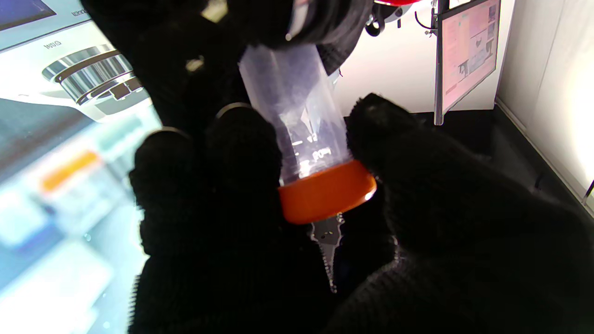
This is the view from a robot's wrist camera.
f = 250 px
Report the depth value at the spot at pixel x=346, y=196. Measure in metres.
approx. 0.098 metres
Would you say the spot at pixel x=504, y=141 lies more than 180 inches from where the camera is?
no
